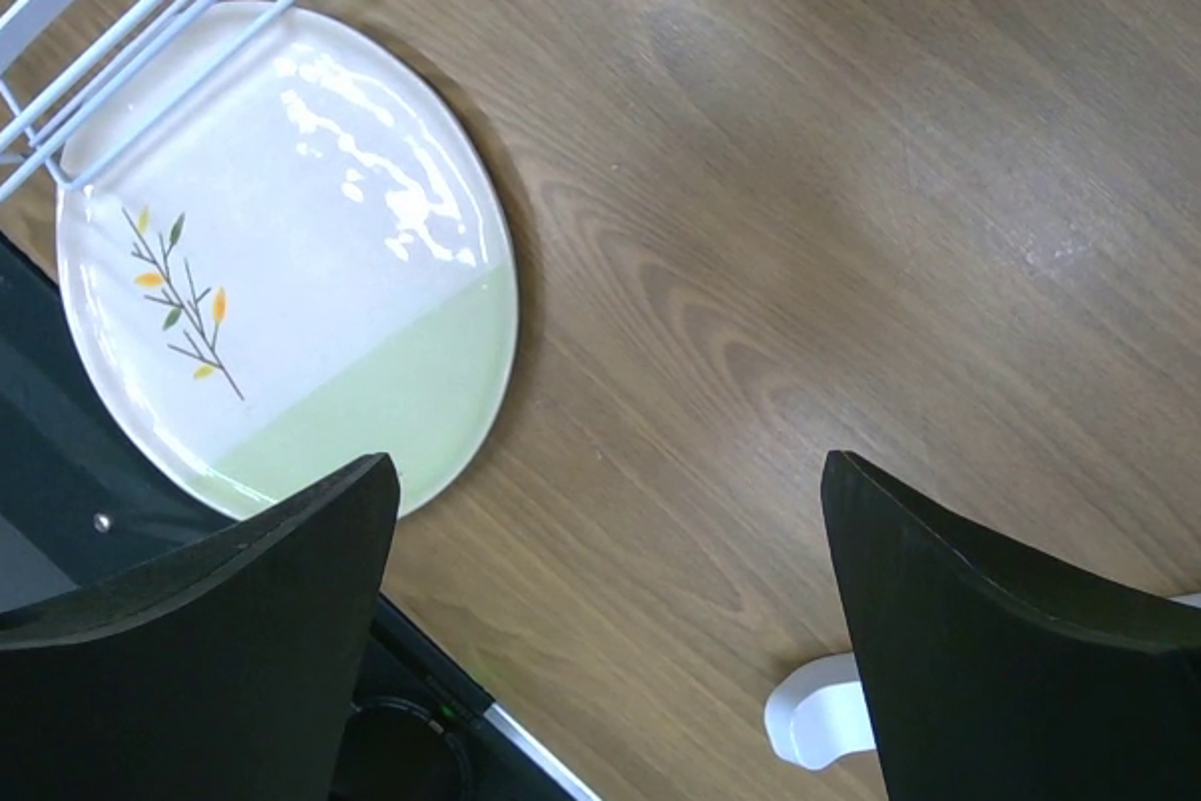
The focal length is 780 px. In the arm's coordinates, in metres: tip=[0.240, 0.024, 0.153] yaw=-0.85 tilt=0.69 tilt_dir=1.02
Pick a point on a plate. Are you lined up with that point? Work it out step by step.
Plate: at (287, 275)
Spot straight below the gripper: (713, 341)
Offset right in the image ≈ -0.171 m
Offset up in the image ≈ 0.024 m
Image right, in the arm's axes = (cos(yaw), sin(yaw)) = (cos(-0.85), sin(-0.85)) = (0.660, -0.751)
Image up, in the arm's axes = (-sin(yaw), cos(yaw)) = (0.751, 0.660)
Move = offset right × image right + offset up × image up = -0.171 × (0.660, -0.751) + 0.024 × (0.751, 0.660) = (-0.095, 0.144) m
New position = tip + move = (0.240, 0.024) + (-0.095, 0.144) = (0.145, 0.168) m
Length of the move = √((-0.095)² + 0.144²) = 0.173 m
Lined up (within 0.02 m)? 0.173 ≥ 0.02, so no
